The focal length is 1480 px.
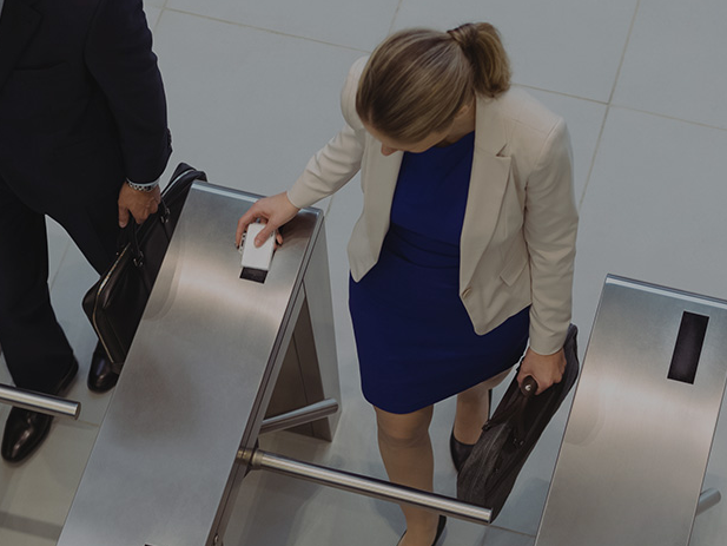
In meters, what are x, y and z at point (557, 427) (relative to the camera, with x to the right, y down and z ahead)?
(0.41, 0.32, 3.14)

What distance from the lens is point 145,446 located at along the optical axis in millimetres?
2174

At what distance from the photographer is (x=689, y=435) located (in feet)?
7.21

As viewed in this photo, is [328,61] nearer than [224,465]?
No

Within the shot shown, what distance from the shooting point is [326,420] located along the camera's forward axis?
3006 mm

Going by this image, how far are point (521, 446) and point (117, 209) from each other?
2.75 ft

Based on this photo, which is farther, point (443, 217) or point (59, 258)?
point (59, 258)

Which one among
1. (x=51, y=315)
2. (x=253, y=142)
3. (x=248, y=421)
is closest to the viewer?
(x=248, y=421)

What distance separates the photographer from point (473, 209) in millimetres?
2040

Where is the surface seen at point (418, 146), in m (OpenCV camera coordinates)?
(0.07, -0.16, 1.91)

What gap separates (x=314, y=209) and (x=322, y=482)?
0.43 meters

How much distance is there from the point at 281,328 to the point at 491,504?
1.41 feet

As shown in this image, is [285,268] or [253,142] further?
[253,142]

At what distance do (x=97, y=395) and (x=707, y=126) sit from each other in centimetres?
154

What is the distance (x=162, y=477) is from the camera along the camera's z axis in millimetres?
2147

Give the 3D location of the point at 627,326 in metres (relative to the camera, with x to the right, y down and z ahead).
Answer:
(0.40, 0.08, 2.28)

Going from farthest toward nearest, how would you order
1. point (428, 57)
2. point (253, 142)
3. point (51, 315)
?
point (253, 142), point (51, 315), point (428, 57)

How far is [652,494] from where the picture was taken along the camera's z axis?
2.17m

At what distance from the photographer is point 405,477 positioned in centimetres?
277

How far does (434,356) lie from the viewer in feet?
7.95

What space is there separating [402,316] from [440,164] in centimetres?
39

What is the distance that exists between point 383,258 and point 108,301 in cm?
45

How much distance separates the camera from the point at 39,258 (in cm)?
276
